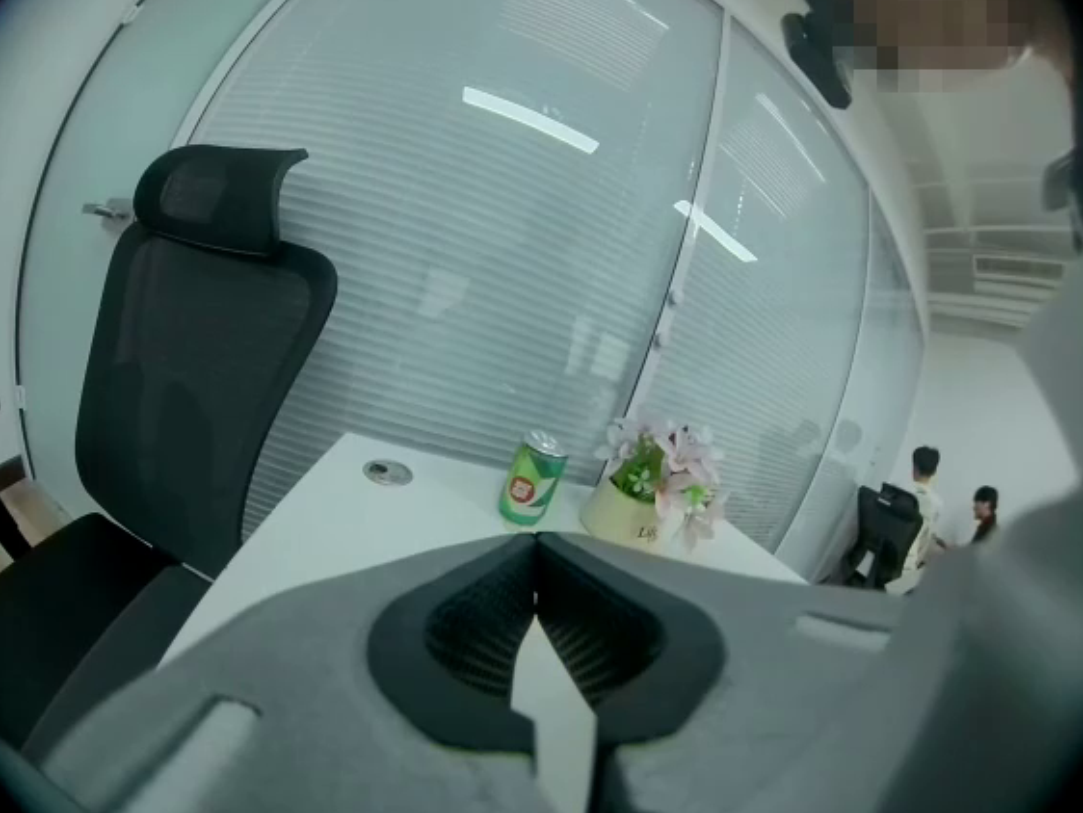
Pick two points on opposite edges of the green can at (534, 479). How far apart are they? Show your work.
Actual span ~ 5.6 cm
Opposite edges: (511, 470), (554, 488)
Span in the image = sqrt((554 - 511)**2 + (488 - 470)**2) = 47 px
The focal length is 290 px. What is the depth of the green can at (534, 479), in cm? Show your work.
Distance from the camera = focal length * actual span / span in the image = 290 * 5.6 / 47 = 34.6 cm
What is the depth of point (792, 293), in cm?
69.7
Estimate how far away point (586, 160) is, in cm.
47.1
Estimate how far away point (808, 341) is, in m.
0.767
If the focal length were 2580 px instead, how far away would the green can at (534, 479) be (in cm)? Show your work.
Distance from the camera = focal length * actual span / span in the image = 2580 * 5.6 / 47 = 307.4 cm
